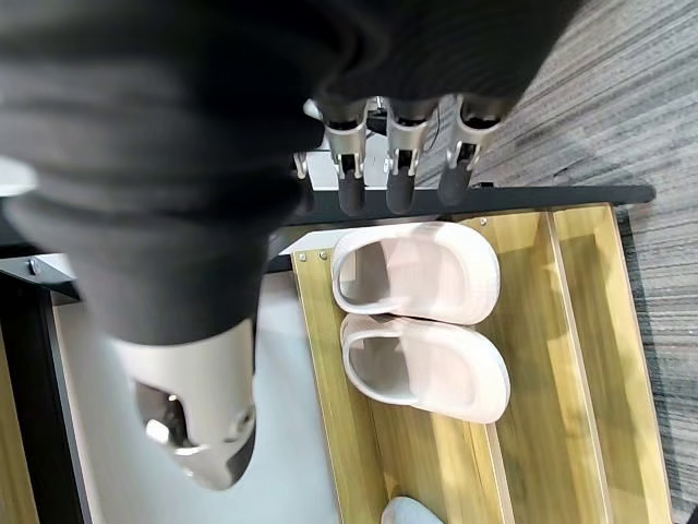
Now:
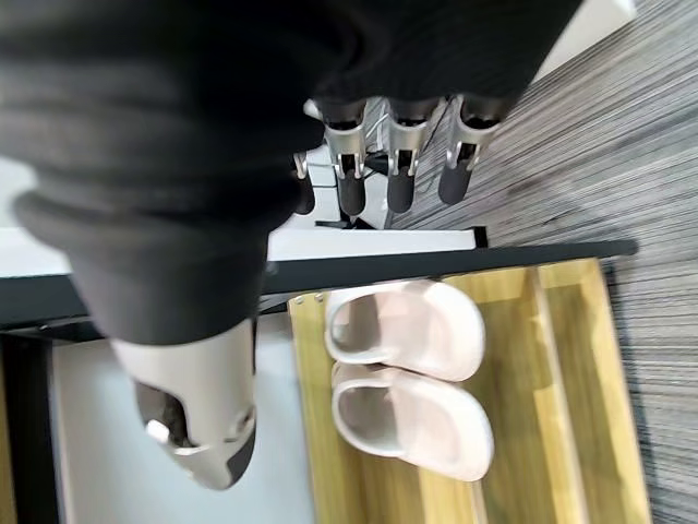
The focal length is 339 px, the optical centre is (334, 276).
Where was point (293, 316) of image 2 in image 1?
[298, 273]
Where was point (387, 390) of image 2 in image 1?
[398, 340]
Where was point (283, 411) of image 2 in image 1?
[292, 370]
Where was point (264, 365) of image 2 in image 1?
[271, 325]
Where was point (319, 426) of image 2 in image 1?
[328, 383]
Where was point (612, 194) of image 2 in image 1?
[626, 139]
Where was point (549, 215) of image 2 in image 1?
[559, 166]
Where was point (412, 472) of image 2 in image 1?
[426, 418]
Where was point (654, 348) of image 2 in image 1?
[670, 298]
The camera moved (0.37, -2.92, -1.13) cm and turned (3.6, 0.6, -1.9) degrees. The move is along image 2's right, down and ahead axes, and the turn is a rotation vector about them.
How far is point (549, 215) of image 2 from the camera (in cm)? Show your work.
Same point in image 1: (559, 166)
Lens distortion: small
With the camera's turn undone = (559, 166) rotated by (-3.6, -0.6, 1.9) degrees = (553, 197)
Disparity in y = 197 - 215 = -18 px
Pixels from centre = 197 - 276 = -79 px
Depth = (focal length * move down - pixels from centre * move ahead) / disparity = (339 * (-2.92) - (-79) * (-1.13)) / (-18) = (-989.88 - 89.27) / (-18) = -1079.15 / (-18) = 60.0 cm
